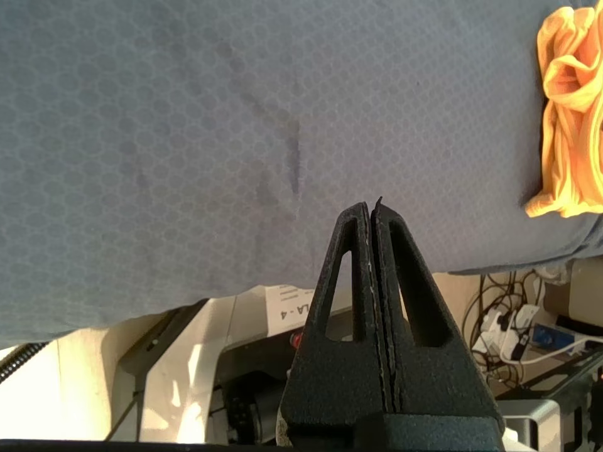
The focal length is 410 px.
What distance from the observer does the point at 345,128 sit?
22.8 cm

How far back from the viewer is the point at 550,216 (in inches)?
15.24

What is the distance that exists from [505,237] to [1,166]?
365mm

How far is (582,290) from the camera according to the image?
4.430 ft

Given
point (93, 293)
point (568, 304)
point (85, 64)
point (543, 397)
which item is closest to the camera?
point (85, 64)

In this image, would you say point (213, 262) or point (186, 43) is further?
point (213, 262)

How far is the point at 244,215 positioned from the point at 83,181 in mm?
72

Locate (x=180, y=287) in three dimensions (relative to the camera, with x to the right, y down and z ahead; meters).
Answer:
(-0.063, 0.033, 0.221)

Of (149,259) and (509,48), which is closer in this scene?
(149,259)

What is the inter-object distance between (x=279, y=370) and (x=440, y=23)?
0.51 meters

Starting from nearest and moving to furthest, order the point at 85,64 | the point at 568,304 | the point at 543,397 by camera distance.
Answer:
the point at 85,64 < the point at 543,397 < the point at 568,304

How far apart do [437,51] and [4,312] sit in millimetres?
273

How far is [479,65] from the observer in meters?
0.28

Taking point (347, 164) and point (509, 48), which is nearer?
point (347, 164)

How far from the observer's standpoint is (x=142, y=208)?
184 millimetres

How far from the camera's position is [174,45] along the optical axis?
17.0 centimetres

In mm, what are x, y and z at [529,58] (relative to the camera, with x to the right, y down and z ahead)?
(179, -132, 308)

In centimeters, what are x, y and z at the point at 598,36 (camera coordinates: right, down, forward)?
(22.8, -14.6, 29.7)

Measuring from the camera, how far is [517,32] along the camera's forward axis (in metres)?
0.30

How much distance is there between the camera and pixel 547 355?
52.11 inches

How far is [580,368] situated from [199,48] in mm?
628

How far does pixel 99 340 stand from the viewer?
704 millimetres

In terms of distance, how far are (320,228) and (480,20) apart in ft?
0.62
